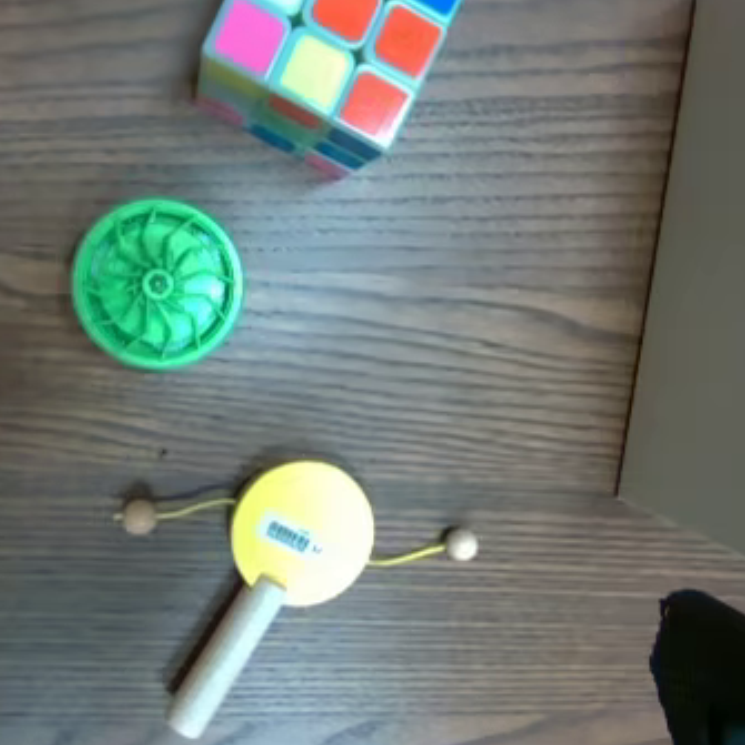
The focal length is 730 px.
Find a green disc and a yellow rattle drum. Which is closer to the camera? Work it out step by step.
Green disc: at (159, 285), depth: about 21.6 cm
Yellow rattle drum: at (301, 537), depth: about 24.7 cm
Compare the depths: 21.6 < 24.7
Closer: green disc
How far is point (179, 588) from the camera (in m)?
0.251
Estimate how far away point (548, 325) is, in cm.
26.7
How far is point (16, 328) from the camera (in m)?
0.233
